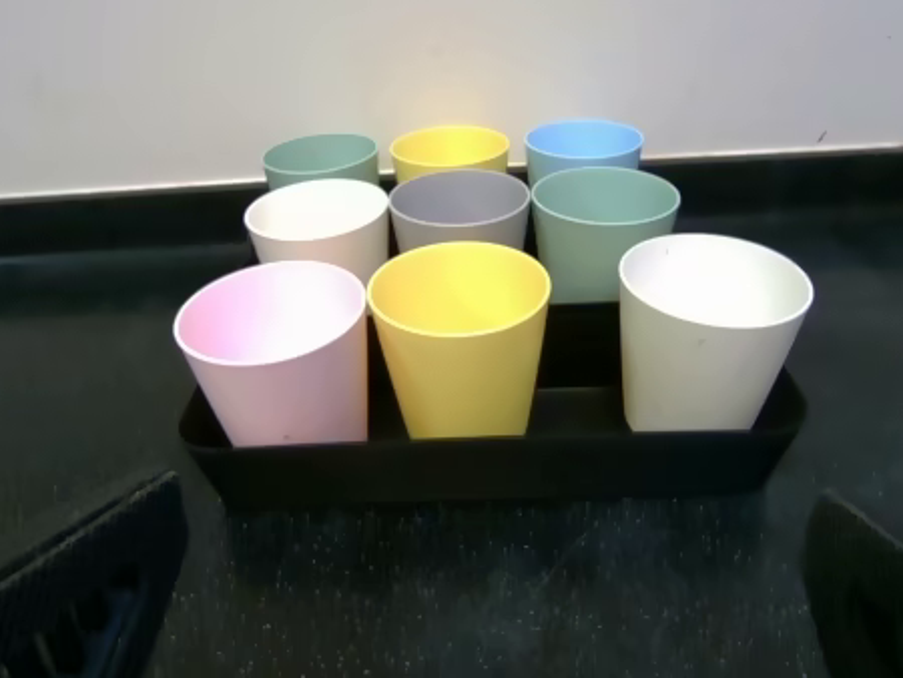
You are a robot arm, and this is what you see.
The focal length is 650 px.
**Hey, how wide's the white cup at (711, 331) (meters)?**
0.067 m wide.

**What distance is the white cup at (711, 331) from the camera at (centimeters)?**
That's 24.4 cm.

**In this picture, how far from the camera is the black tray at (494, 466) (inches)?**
10.8 in or so.

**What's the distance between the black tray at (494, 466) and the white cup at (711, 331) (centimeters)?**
They're about 10.3 cm apart.

